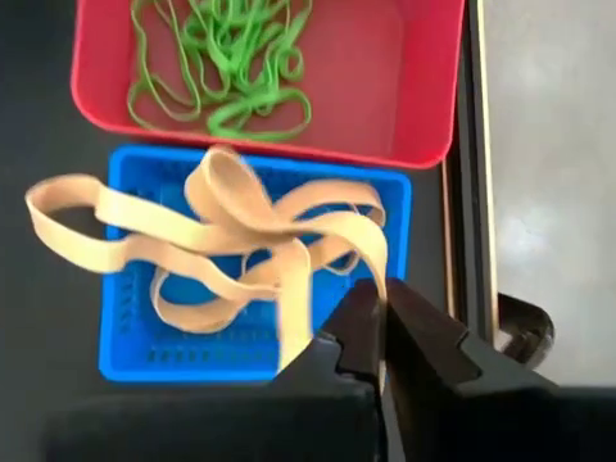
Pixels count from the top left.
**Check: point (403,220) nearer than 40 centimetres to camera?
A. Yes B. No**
A

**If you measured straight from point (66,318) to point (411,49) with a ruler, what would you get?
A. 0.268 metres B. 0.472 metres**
A

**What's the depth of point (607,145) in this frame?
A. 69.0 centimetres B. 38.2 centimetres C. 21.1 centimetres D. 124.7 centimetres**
D

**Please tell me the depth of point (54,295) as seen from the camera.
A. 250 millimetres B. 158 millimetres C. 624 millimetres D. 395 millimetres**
A

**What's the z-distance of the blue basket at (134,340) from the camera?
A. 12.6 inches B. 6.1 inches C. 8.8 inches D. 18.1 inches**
C

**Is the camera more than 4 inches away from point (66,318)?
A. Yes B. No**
A

